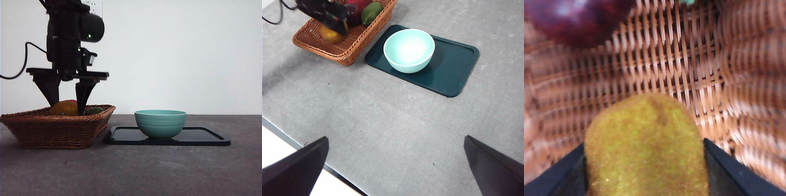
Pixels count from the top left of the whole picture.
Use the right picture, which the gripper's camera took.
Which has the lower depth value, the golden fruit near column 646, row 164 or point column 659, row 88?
golden fruit near column 646, row 164
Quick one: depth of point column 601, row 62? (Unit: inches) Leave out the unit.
6.9
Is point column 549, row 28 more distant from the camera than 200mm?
Nope
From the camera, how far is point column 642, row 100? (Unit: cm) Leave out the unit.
10.6
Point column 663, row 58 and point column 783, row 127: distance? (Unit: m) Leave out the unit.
0.083
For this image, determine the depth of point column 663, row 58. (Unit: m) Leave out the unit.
0.171
